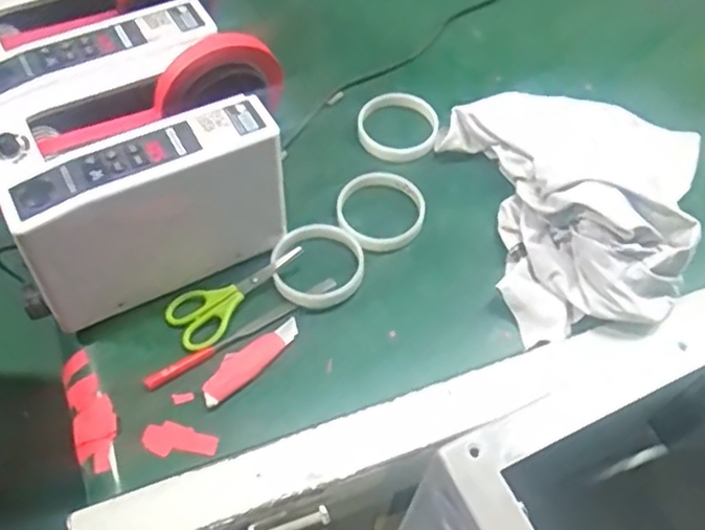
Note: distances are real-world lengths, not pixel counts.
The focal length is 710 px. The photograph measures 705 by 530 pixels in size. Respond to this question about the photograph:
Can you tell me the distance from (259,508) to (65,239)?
0.808 ft

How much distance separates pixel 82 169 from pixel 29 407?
100.4 cm

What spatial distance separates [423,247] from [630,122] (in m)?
0.278

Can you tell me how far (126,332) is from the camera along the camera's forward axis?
1.979 feet

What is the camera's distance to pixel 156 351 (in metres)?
0.590

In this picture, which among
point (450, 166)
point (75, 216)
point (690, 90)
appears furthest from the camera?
point (690, 90)

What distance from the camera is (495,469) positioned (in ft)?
0.797

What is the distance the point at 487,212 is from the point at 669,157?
7.86 inches

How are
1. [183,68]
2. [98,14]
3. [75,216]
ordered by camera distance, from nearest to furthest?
[75,216] < [183,68] < [98,14]

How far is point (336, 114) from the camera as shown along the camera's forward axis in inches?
29.76

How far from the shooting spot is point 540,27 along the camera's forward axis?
86.2cm

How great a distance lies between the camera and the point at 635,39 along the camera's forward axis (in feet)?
2.807

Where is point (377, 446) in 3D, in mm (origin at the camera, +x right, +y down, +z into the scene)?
(19, 141, 550)

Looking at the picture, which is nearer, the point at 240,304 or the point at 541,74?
the point at 240,304

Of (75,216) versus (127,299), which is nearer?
(75,216)

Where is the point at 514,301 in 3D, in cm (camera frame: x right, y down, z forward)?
(14.0, 3.1, 61.3)

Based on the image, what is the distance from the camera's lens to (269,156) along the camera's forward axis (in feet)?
1.858

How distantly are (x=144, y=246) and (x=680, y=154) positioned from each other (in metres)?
0.533

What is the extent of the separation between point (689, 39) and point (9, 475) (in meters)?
1.280

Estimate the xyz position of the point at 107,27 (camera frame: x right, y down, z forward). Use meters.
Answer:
(-0.213, -0.205, 0.612)

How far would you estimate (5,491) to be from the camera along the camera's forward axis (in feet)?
4.117

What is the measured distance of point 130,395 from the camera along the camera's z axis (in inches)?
22.53

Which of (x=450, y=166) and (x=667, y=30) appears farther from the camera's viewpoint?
(x=667, y=30)
